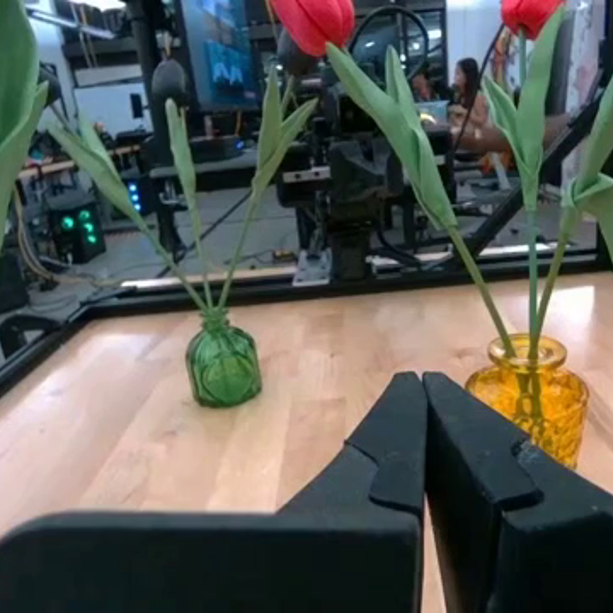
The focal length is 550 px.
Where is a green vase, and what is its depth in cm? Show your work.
Location: (223, 365)
Opposite edges: (212, 312), (231, 406)
Apparent size = sqrt((231 - 212)^2 + (406 - 312)^2) = 96 px
Actual size: about 8.7 cm
Distance = focal length * actual size / apparent size = 550 * 8.7 / 96 = 49.8 cm
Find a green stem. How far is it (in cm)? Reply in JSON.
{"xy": [455, 235], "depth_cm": 31.2}
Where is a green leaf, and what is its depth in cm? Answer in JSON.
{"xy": [0, 85], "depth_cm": 13.1}
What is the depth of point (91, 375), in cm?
58.6
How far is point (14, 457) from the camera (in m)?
0.450
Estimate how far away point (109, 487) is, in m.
0.399
